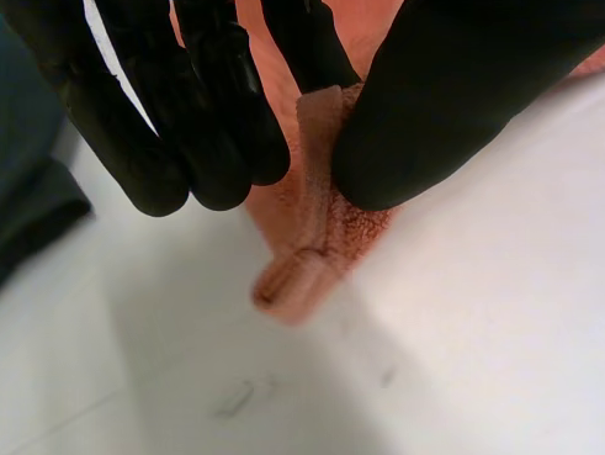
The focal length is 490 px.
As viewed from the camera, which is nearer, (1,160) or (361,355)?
(361,355)

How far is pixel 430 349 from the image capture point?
0.575 feet

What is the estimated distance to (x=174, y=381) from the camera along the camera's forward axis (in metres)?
0.194

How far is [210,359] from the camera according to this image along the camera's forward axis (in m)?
0.196

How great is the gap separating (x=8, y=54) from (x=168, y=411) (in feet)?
0.777

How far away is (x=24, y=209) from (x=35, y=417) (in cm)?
9.9

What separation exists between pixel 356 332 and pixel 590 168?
11.5 centimetres

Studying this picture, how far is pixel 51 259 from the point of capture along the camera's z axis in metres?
0.243

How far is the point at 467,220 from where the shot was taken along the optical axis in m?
0.200

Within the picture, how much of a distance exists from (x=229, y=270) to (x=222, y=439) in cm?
7.1

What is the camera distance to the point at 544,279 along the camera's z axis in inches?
7.02

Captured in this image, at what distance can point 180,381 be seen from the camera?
0.635 ft

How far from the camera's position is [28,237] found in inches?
9.57

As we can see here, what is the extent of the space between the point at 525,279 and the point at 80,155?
0.246 m

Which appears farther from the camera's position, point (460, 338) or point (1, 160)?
point (1, 160)

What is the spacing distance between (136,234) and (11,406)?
3.69 inches

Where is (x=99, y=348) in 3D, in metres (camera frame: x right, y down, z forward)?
(-0.091, 0.054, 0.211)

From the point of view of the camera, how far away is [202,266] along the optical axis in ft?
0.729

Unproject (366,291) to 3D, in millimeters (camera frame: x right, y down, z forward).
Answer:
(25, 25, 193)

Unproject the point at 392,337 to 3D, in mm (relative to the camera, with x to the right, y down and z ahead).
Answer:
(33, 40, 181)
